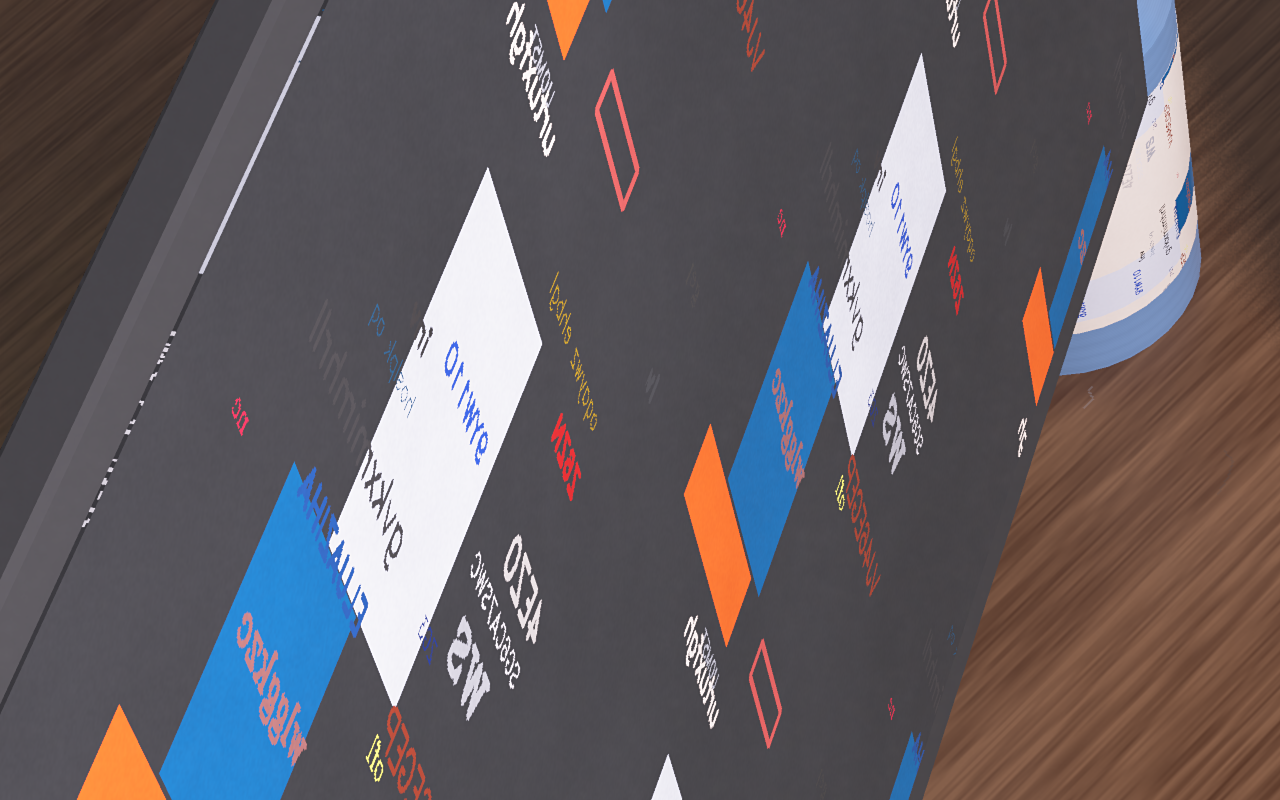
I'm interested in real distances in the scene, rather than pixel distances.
Please estimate how far the spot at pixel column 1193, row 537 lies from the spot at pixel column 414, row 763.

43.7 centimetres

the depth at the spot at pixel column 414, row 763?

55.1 centimetres

Which sits further from the lens, the spot at pixel column 575, row 513 or the spot at pixel column 1103, row 298?

The spot at pixel column 1103, row 298

Of the spot at pixel column 1035, row 481 and the spot at pixel column 1040, row 309, is the latter farther from the camera? Answer yes or no.

No

What's the distance between the spot at pixel column 1040, row 309 and the spot at pixel column 1035, row 481?

14.6 centimetres

From the viewpoint of this shot, is the spot at pixel column 1193, row 537 under 70 centimetres away? Answer yes or no.

No

